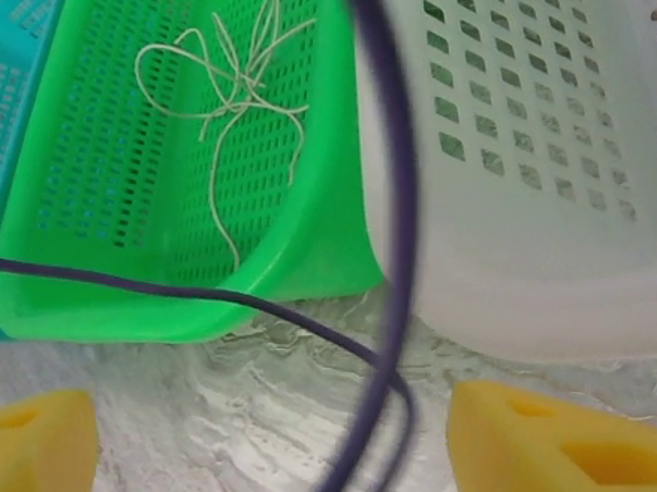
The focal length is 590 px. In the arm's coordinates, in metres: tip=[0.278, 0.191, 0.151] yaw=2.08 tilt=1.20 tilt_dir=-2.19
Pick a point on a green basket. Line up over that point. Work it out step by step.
Green basket: pixel (129, 326)
Going straight down, the gripper lands at: (610, 470)
Offset right in the image ≈ -0.109 m
Offset up in the image ≈ 0.051 m
Image right, in the arm's axes = (cos(yaw), sin(yaw)) = (cos(2.08), sin(2.08)) = (-0.487, 0.873)
Image up, in the arm's axes = (-sin(yaw), cos(yaw)) = (-0.873, -0.487)
Move = offset right · image right + offset up · image up = -0.109 · (-0.487, 0.873) + 0.051 · (-0.873, -0.487) = (0.009, -0.120) m
Goal = tip + move = (0.278, 0.191) + (0.009, -0.120) = (0.287, 0.071) m
Distance to move = √(0.009² + (-0.120)²) = 0.120 m
Already lined up (within 0.02 m)? 0.120 ≥ 0.02, so no
